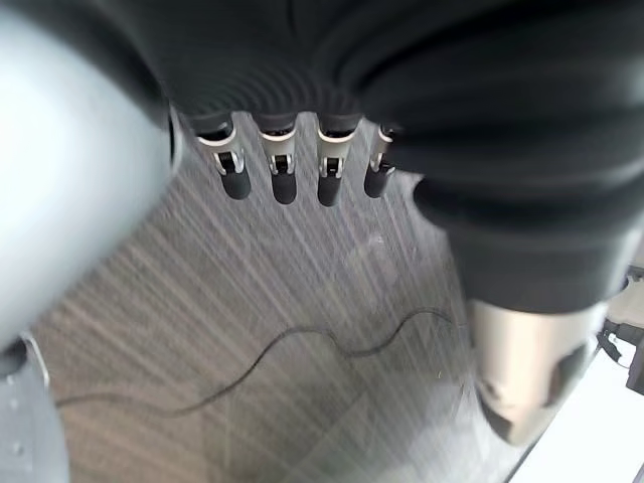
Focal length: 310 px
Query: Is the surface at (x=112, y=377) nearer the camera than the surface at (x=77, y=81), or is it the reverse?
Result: surface at (x=77, y=81)
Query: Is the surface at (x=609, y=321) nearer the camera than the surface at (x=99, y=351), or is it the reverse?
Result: surface at (x=99, y=351)
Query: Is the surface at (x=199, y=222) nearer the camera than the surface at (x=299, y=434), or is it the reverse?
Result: surface at (x=199, y=222)
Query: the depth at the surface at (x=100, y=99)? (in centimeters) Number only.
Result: 9.0
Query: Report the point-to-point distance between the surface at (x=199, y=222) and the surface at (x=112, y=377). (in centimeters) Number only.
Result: 35.5
